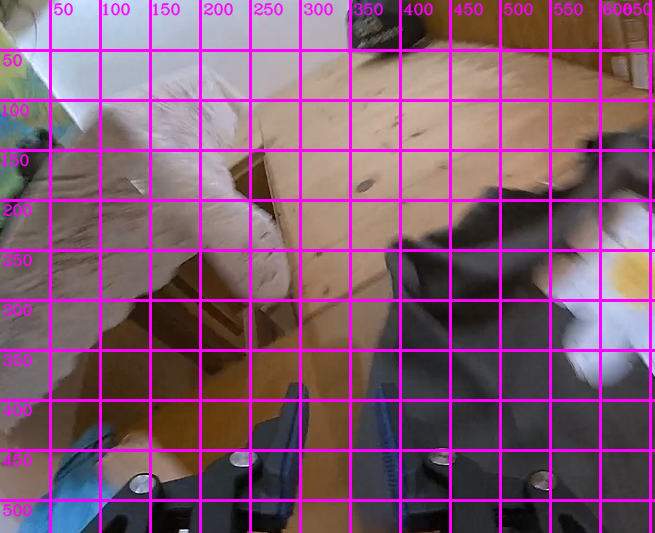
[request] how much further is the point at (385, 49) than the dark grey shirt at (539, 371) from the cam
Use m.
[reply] 0.761m.
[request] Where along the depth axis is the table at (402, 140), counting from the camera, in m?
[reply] 0.522m.
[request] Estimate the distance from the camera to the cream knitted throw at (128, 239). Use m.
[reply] 0.240m.
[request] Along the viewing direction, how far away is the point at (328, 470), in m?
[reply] 0.238m.
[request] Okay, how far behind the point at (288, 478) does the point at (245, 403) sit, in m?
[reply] 0.256m.
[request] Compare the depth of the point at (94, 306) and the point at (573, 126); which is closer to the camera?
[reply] The point at (94, 306).
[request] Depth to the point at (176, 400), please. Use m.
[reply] 0.384m.
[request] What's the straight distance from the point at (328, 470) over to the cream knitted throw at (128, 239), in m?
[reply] 0.251m.
